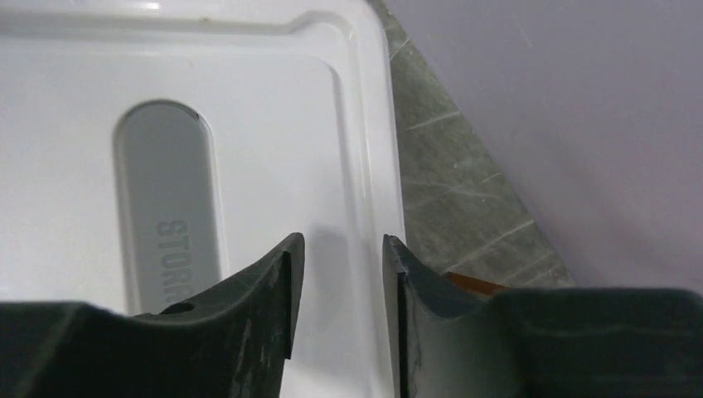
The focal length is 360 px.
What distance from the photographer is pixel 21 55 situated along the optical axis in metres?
0.13

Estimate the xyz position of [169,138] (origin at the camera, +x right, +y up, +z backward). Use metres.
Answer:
(-0.078, 0.024, -0.148)

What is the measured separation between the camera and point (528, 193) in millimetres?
387

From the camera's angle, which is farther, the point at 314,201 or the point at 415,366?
the point at 314,201

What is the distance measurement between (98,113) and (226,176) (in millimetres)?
54

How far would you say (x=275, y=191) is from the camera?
0.16 metres

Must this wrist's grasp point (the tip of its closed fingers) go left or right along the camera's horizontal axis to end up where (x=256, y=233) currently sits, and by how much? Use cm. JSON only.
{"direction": "left", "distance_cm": 3.9}

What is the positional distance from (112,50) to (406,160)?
26.4 cm

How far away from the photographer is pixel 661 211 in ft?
0.92

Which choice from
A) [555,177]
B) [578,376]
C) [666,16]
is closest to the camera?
[578,376]

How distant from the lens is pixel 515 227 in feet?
1.31

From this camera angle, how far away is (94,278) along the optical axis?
0.14m

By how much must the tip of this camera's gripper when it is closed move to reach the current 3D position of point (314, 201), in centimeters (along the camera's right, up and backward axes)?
(-1.4, 1.7, -1.6)

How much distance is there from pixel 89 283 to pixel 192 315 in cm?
9.8

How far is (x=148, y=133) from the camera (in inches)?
5.74

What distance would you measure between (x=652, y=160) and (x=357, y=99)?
0.763ft

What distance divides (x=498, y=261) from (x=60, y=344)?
404 millimetres

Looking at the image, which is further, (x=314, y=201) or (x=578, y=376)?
(x=314, y=201)

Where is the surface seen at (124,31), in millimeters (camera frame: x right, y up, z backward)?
(-93, 66, -141)

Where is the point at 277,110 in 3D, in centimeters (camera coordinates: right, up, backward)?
(-3.6, 3.9, -16.2)

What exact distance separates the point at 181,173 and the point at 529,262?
0.38m

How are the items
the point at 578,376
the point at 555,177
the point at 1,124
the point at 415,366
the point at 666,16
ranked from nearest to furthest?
1. the point at 578,376
2. the point at 415,366
3. the point at 1,124
4. the point at 666,16
5. the point at 555,177

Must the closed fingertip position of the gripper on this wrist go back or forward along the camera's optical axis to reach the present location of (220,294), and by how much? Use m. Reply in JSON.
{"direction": "back", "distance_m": 0.063}

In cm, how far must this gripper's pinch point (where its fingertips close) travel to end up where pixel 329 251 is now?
1.8

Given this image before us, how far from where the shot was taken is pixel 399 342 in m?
0.11

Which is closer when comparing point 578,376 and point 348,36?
point 578,376

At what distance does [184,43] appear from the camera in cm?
15.0
